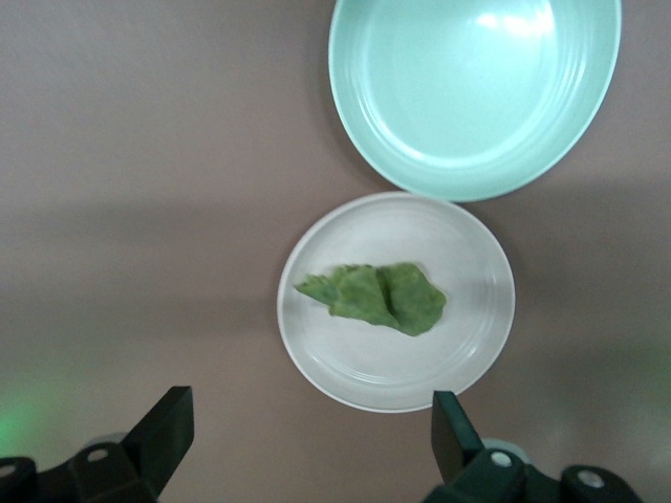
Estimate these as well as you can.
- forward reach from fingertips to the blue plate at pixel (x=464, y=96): 5.9 inches
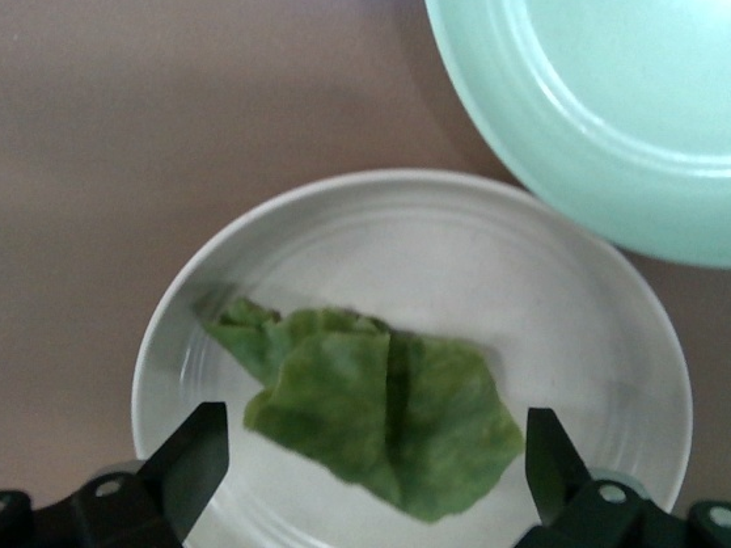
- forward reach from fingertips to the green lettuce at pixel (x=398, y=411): 0.3 inches
